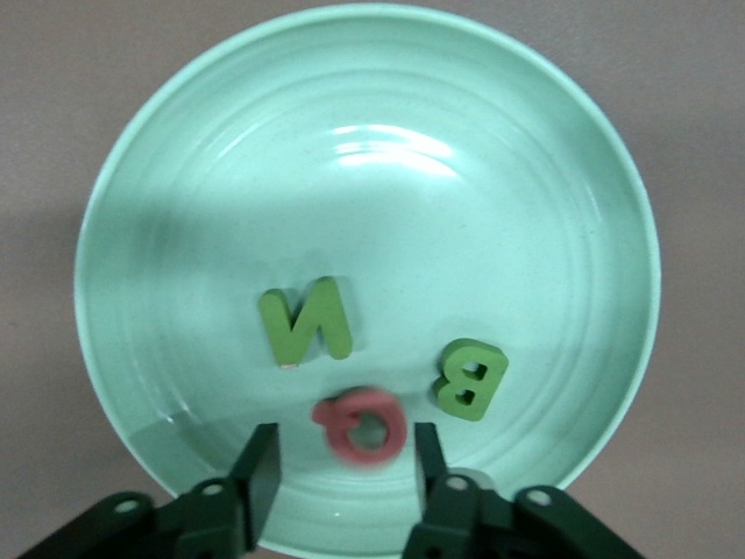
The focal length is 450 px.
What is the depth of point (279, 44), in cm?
13.4
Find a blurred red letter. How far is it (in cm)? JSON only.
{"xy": [363, 425], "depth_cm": 18.0}
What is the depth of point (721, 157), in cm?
16.7
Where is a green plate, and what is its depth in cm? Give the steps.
Location: (559, 175)
Endpoints: (95, 388), (633, 164)
Span in pixels = sqrt((633 - 95)^2 + (388 - 164)^2) = 583 px
Actual span ≈ 19.2 cm
Distance = focal length * actual span / span in pixels = 450 * 19.2 / 583 = 14.8 cm
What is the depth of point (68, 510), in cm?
19.1
